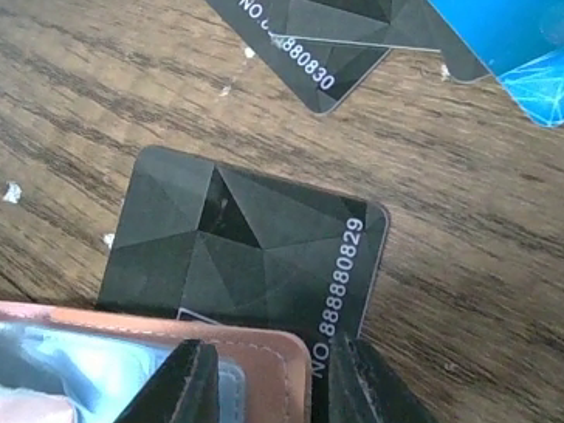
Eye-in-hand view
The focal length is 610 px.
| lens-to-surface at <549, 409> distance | 8.9 centimetres |
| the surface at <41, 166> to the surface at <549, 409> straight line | 11.0 centimetres |
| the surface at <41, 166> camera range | 13.5 centimetres |
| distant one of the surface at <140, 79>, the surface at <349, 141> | the surface at <140, 79> |
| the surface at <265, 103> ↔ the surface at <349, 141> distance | 1.8 centimetres |
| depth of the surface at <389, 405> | 7.2 centimetres |
